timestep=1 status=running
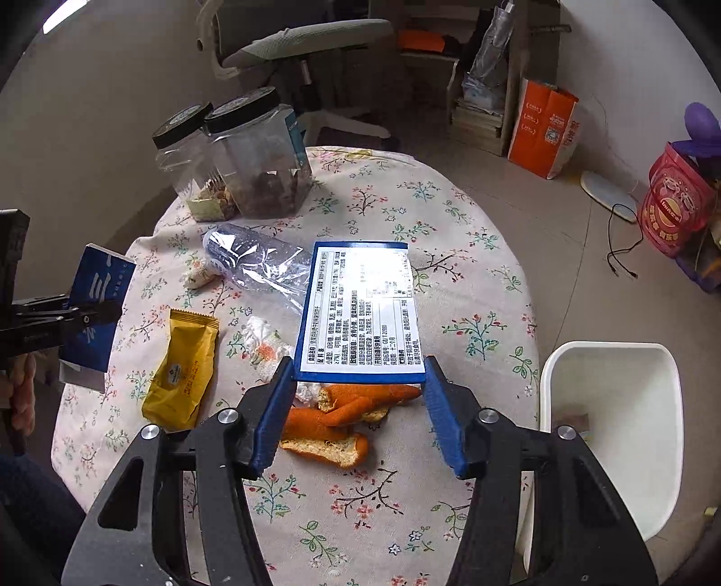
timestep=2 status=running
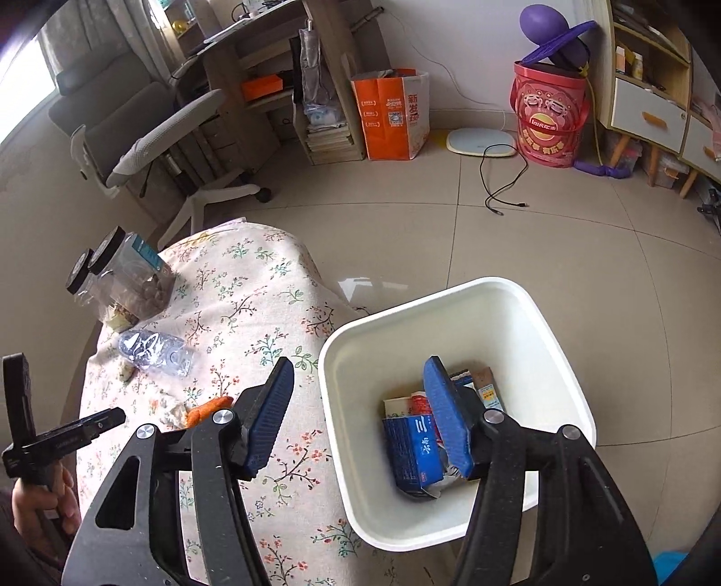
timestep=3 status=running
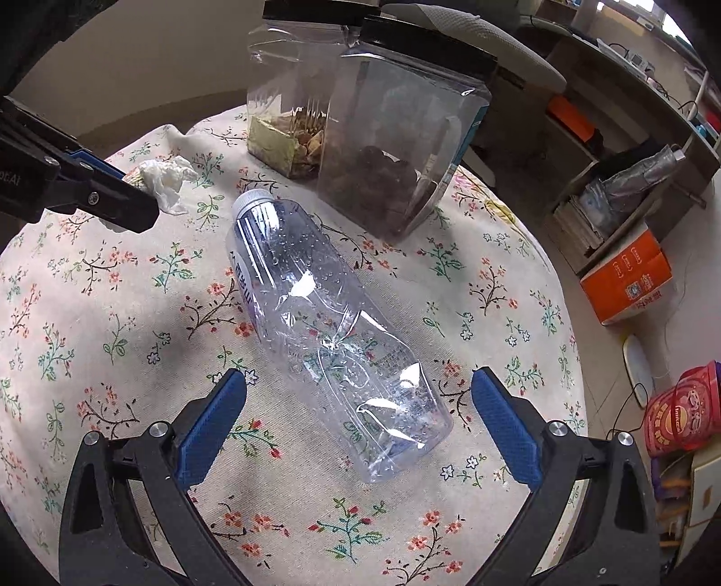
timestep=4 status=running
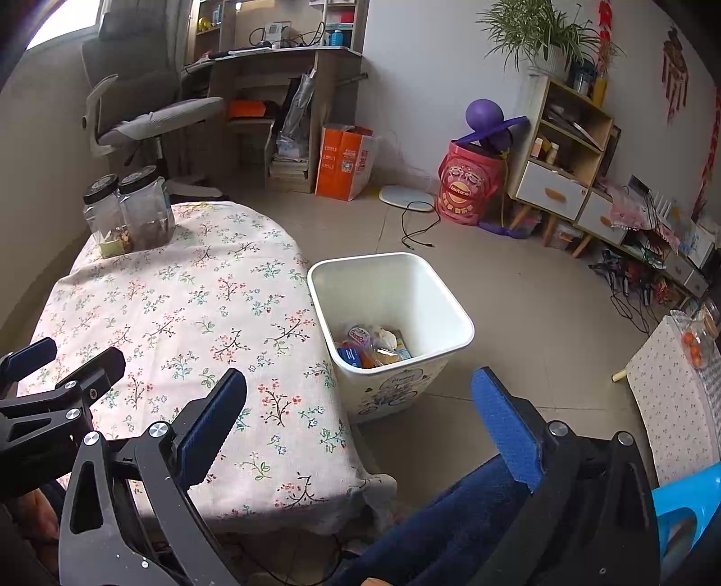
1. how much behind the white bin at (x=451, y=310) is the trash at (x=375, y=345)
about 3.8 inches
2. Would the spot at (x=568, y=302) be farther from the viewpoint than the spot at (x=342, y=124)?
nope
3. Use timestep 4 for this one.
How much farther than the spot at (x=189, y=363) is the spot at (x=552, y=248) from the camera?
about 36.2 inches
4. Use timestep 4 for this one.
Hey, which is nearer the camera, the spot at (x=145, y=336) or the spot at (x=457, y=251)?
the spot at (x=145, y=336)
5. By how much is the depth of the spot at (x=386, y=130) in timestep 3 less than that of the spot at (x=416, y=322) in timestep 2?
4.7 inches
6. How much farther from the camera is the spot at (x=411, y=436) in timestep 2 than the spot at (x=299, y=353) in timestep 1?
8.9 inches
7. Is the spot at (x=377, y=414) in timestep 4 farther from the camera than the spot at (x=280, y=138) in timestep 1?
yep
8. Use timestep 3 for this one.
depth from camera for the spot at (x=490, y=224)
about 10.1 inches
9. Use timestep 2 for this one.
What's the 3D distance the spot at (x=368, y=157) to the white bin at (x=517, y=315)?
about 36.7 inches
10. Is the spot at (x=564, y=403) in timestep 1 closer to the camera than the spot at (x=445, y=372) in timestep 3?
nope
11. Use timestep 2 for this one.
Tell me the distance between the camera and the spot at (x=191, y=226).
about 36.2 inches
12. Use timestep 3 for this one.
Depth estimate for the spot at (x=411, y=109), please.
about 5.8 inches
